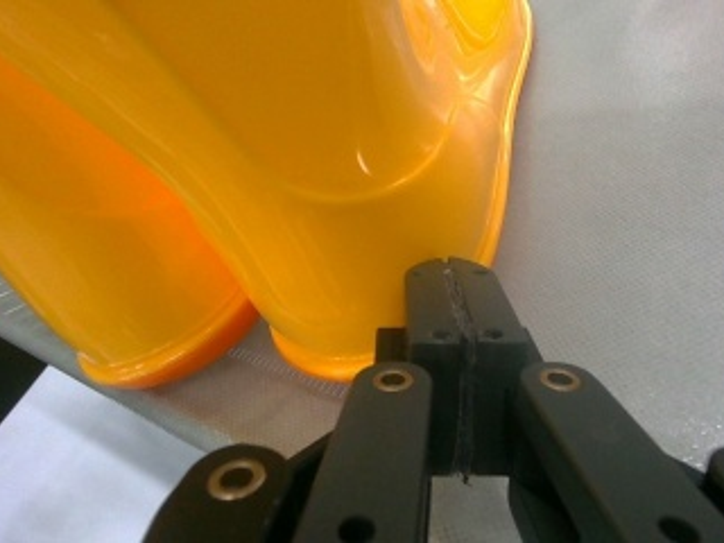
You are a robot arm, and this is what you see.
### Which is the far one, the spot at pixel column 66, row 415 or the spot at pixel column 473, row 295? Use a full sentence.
As for the spot at pixel column 66, row 415 and the spot at pixel column 473, row 295, the farther away is the spot at pixel column 66, row 415.

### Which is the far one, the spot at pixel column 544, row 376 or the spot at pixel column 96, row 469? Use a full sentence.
As for the spot at pixel column 544, row 376 and the spot at pixel column 96, row 469, the farther away is the spot at pixel column 96, row 469.

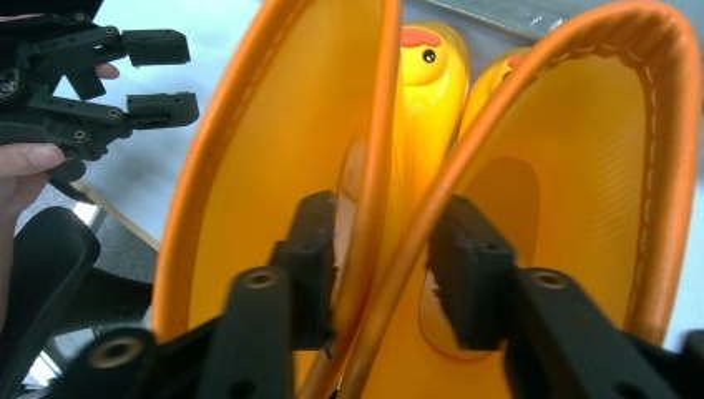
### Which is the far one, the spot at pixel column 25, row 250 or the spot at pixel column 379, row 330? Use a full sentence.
As for the spot at pixel column 25, row 250 and the spot at pixel column 379, row 330, the farther away is the spot at pixel column 25, row 250.

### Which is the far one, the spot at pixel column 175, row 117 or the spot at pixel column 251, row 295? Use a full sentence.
As for the spot at pixel column 175, row 117 and the spot at pixel column 251, row 295, the farther away is the spot at pixel column 175, row 117.

